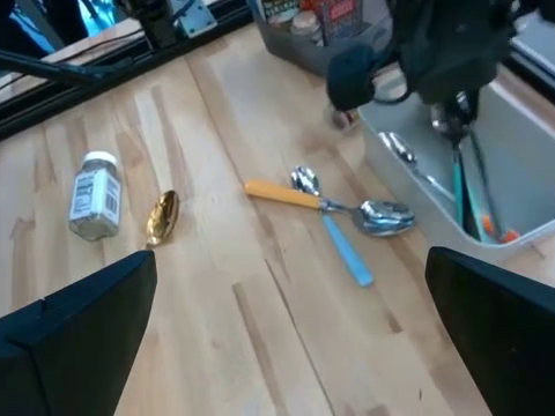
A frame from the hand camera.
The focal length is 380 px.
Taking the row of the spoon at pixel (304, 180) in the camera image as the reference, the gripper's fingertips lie below it.
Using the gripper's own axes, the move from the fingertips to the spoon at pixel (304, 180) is 3.2 cm to the right, 6.7 cm down and 30.9 cm forward.
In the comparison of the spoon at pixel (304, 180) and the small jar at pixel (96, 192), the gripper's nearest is the spoon.
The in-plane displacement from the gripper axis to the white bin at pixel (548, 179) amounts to 26.0 cm to the right and 4.7 cm down.
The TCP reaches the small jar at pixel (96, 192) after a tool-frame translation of 21.5 cm to the left, 8.8 cm down and 33.2 cm forward.
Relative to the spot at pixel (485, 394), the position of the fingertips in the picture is higher.
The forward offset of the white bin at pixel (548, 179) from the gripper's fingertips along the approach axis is 24.8 cm.
